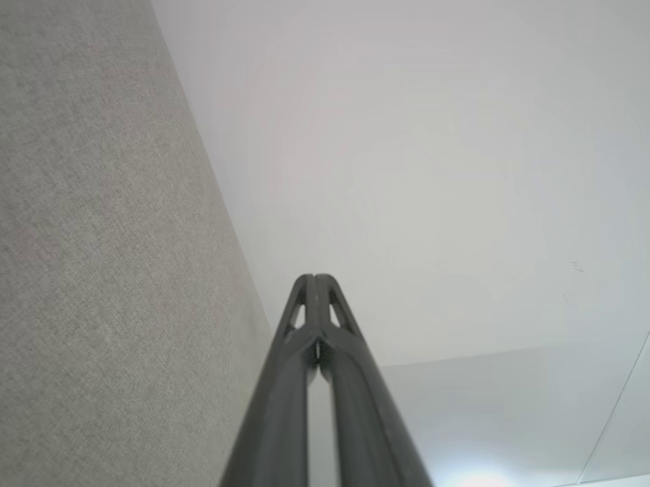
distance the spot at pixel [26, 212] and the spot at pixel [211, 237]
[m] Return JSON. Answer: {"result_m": 0.204}
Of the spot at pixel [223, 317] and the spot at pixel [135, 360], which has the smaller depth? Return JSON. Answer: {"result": "spot at pixel [135, 360]"}
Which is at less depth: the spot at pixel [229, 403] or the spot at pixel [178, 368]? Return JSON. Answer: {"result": "spot at pixel [178, 368]"}
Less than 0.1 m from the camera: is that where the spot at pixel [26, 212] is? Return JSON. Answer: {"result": false}
